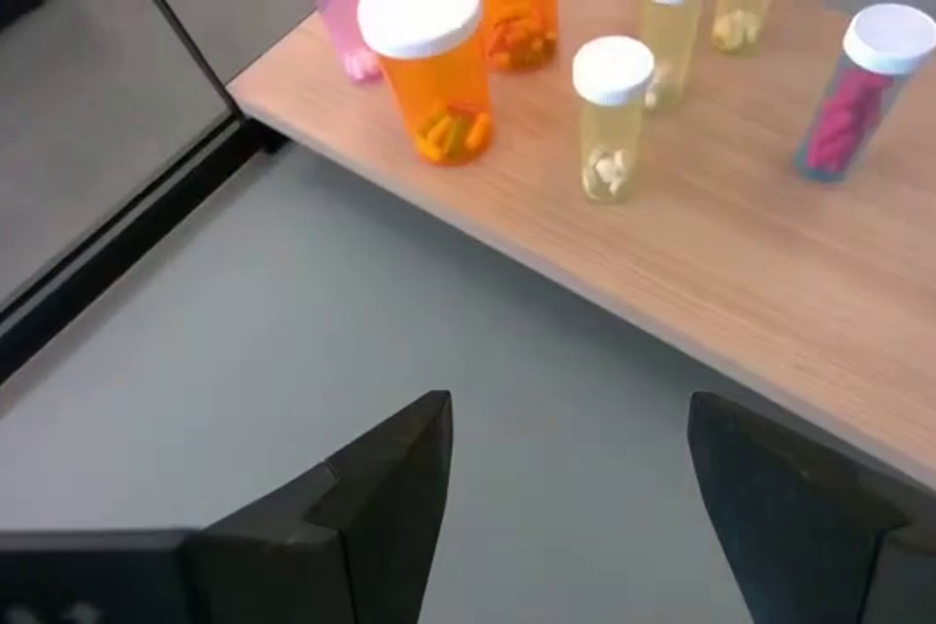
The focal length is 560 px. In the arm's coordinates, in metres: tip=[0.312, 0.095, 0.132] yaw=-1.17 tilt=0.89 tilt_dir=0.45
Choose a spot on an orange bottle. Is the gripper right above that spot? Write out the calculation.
Orange bottle: at (507, 32)
Going straight down, the gripper lands at: (568, 534)
Gap right in the picture ≈ -0.021 m
Gap up in the picture ≈ 0.202 m
Picture right, in the arm's axes = (cos(yaw), sin(yaw)) = (cos(-1.17), sin(-1.17)) = (0.390, -0.921)
Picture up, in the arm's axes = (-sin(yaw), cos(yaw)) = (0.921, 0.390)
Move = gap right × picture right + gap up × picture up = -0.021 × (0.390, -0.921) + 0.202 × (0.921, 0.390) = (0.178, 0.098) m
Target = tip + move = (0.312, 0.095) + (0.178, 0.098) = (0.490, 0.193) m
Distance to move = √(0.178² + 0.098²) = 0.203 m
Lined up (within 0.02 m)? 0.203 ≥ 0.02, so no
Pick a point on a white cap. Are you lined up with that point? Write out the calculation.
White cap: at (614, 61)
Going straight down, the gripper lands at: (568, 534)
Gap right in the picture ≈ 0.019 m
Gap up in the picture ≈ 0.125 m
Picture right, in the arm's axes = (cos(yaw), sin(yaw)) = (cos(-1.17), sin(-1.17)) = (0.390, -0.921)
Picture up, in the arm's axes = (-sin(yaw), cos(yaw)) = (0.921, 0.390)
Move = gap right × picture right + gap up × picture up = 0.019 × (0.390, -0.921) + 0.125 × (0.921, 0.390) = (0.123, 0.031) m
Target = tip + move = (0.312, 0.095) + (0.123, 0.031) = (0.435, 0.126) m
Distance to move = √(0.123² + 0.031²) = 0.127 m
Lined up (within 0.02 m)? 0.127 ≥ 0.02, so no
